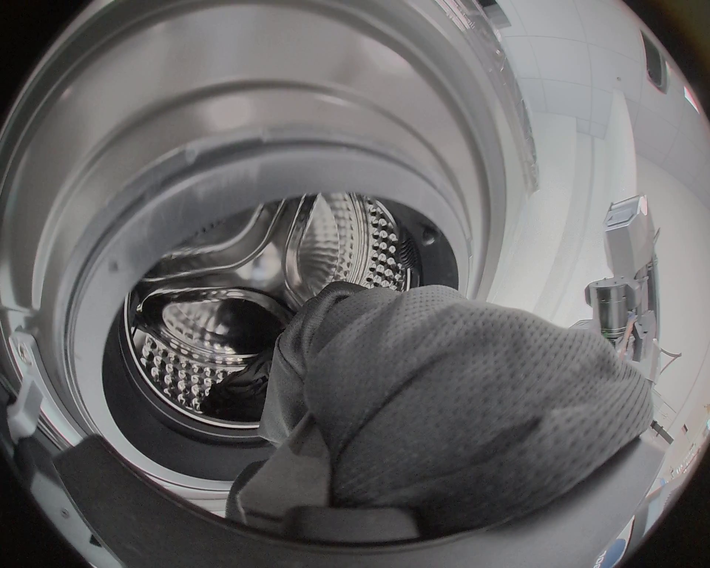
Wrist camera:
How far is the spot at pixel (185, 309) beyond the spot at pixel (273, 167) as seen from the camera?
=> roughly 23.4 cm
What's the as-the-crow-flies distance from the spot at pixel (408, 142) to the studded steel drum near (221, 325)?
=> roughly 41.9 cm
Checking: how far is the spot at pixel (225, 312) from my camera right now?
=> roughly 32.9 cm
What's farther from the viewpoint: the studded steel drum near (221, 325) or the spot at pixel (408, 142)?
=> the studded steel drum near (221, 325)
What's the depth to the spot at pixel (203, 249)?
=> roughly 26.0 cm
